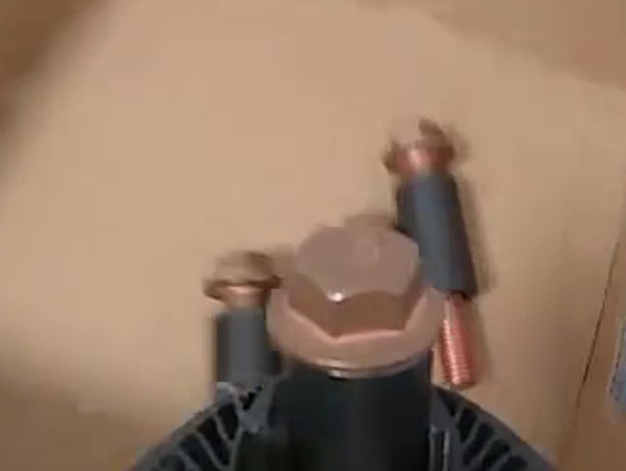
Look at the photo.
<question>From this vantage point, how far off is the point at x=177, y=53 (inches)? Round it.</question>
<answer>11 inches.</answer>
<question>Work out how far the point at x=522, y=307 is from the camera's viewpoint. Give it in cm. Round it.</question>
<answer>24 centimetres.</answer>
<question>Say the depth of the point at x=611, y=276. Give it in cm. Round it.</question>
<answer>24 centimetres.</answer>
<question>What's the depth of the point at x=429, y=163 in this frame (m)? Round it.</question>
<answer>0.24 metres.</answer>
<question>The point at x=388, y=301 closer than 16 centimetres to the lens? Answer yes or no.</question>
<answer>Yes.</answer>
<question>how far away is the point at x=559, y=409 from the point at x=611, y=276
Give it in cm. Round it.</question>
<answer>4 centimetres.</answer>
